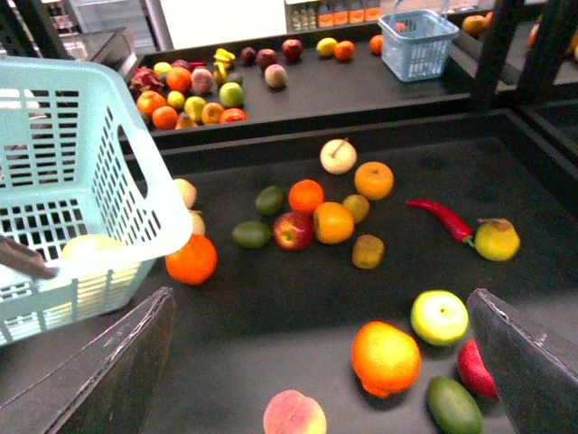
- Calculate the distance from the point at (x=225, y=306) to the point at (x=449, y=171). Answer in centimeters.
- 63.7 centimeters
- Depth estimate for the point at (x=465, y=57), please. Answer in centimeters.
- 129.7 centimeters
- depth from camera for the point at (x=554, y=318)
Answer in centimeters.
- 58.7 centimeters
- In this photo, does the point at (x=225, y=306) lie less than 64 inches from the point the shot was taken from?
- Yep
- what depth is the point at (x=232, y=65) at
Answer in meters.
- 1.607 meters
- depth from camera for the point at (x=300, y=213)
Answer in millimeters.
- 733 millimeters
